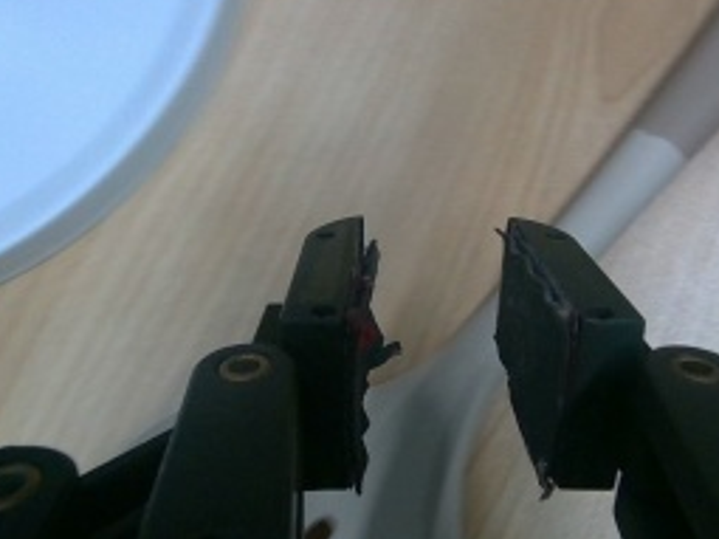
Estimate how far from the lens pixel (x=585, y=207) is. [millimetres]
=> 148
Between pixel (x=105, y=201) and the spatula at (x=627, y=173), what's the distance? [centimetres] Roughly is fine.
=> 13
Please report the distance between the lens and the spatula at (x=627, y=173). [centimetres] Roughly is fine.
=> 15
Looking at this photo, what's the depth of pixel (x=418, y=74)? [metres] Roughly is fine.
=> 0.16
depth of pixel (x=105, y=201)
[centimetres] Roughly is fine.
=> 16
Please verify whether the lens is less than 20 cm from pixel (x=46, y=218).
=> yes
